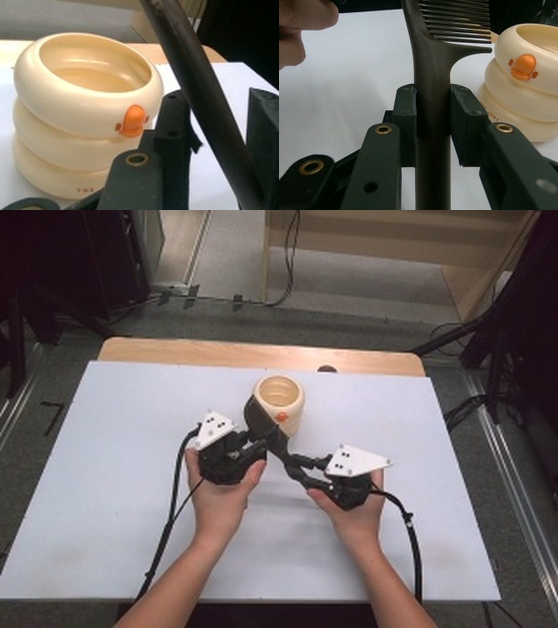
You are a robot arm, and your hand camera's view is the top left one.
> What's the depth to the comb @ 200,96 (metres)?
0.079 m.
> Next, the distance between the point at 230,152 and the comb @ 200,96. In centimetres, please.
1.9 cm.
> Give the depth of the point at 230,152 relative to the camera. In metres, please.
0.082 m.
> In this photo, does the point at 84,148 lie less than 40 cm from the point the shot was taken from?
Yes.
